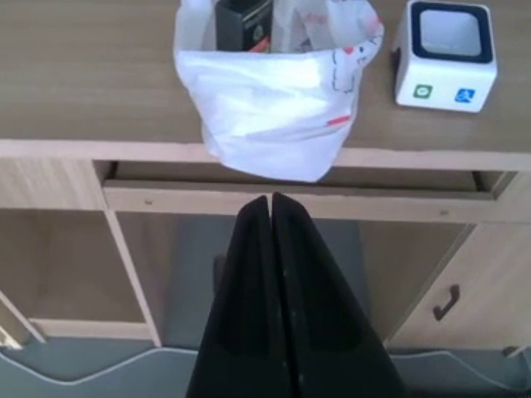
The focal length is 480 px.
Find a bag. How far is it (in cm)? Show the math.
Location: (274, 92)
Opposite edges: (177, 71), (362, 71)
Size in the image = 362 − 177 = 185 px
Real size ≈ 18.6 cm
Depth = focal length × real size / size in the image = 480 × 18.6 / 185 = 48.3 cm
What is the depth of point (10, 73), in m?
0.585
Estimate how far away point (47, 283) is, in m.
1.095
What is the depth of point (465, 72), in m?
0.502
